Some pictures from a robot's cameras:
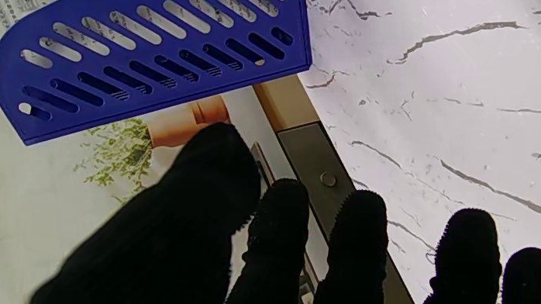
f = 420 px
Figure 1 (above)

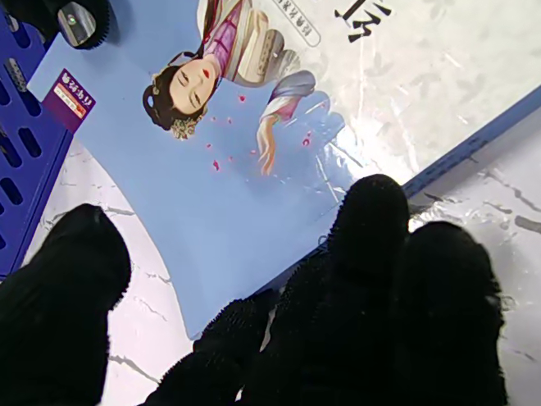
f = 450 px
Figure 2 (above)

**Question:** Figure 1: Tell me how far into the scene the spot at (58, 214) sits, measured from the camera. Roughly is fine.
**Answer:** 65 centimeters

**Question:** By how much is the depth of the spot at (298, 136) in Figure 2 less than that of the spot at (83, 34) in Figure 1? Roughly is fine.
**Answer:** 26 centimeters

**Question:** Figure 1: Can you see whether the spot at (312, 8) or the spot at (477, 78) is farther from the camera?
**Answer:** the spot at (312, 8)

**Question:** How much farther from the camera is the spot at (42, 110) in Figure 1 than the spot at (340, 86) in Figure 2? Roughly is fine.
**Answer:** 30 centimeters

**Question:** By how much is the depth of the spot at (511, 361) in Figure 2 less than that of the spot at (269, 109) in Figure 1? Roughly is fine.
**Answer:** 66 centimeters

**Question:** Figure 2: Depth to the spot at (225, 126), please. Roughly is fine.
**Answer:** 17 centimeters

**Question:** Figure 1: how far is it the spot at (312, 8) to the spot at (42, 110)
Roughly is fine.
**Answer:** 28 centimeters

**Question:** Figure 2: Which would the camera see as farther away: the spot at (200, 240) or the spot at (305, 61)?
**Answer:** the spot at (200, 240)

